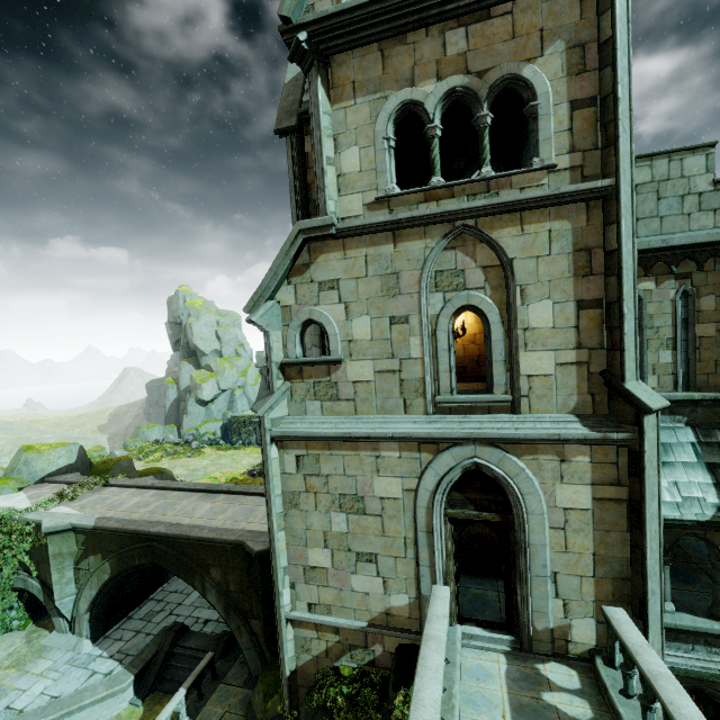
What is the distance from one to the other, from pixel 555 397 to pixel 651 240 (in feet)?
15.5

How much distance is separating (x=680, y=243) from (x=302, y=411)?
9.49m

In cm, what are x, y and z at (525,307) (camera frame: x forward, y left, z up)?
(711, -328, 103)

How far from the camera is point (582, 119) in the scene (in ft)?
21.7

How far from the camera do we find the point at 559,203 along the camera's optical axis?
679cm

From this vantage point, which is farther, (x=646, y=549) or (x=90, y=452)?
(x=90, y=452)

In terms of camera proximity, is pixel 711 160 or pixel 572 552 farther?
pixel 711 160

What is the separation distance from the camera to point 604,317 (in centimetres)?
675

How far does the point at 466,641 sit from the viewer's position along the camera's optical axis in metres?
7.63

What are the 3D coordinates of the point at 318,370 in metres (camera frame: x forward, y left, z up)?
(8.42, 0.96, -0.25)

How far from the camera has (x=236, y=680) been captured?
12.3 metres

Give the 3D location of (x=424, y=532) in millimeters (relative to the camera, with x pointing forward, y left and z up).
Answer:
(7734, -1390, -3710)

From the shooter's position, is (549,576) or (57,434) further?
(57,434)

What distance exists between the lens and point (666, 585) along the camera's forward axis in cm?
797

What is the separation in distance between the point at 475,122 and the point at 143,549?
16.6m

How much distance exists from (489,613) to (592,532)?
320 cm

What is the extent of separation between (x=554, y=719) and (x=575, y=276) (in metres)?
7.60

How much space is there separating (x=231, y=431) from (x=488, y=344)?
47345mm

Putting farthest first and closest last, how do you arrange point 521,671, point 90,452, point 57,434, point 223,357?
point 57,434
point 223,357
point 90,452
point 521,671

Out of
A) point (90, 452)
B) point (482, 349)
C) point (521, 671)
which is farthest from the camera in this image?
point (90, 452)

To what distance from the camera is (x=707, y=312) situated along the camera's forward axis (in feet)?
27.4

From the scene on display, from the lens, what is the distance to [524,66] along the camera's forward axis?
6.77m

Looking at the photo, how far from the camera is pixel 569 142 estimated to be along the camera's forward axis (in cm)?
670
